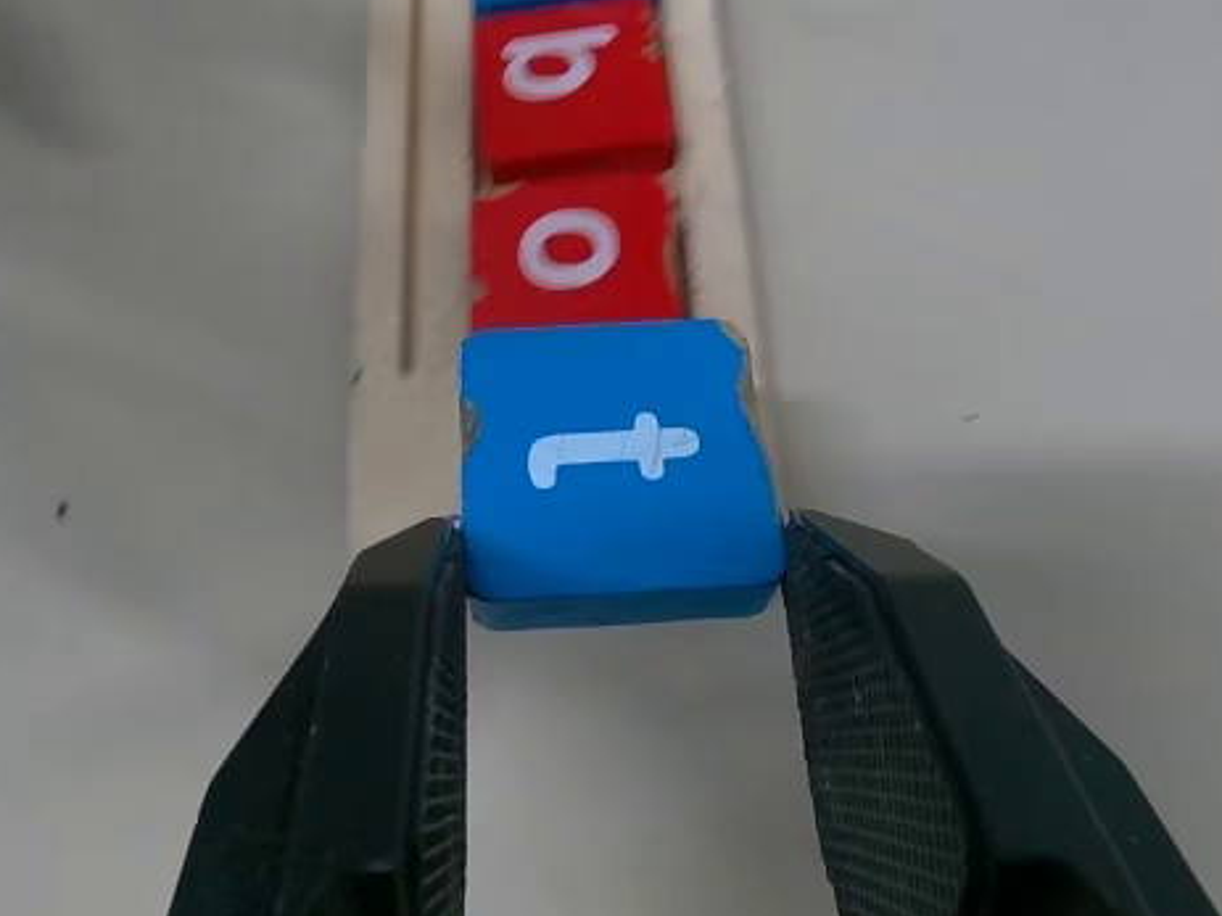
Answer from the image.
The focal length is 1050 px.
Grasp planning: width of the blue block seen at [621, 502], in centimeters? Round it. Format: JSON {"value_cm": 3}
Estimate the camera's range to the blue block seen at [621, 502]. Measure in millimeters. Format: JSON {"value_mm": 98}
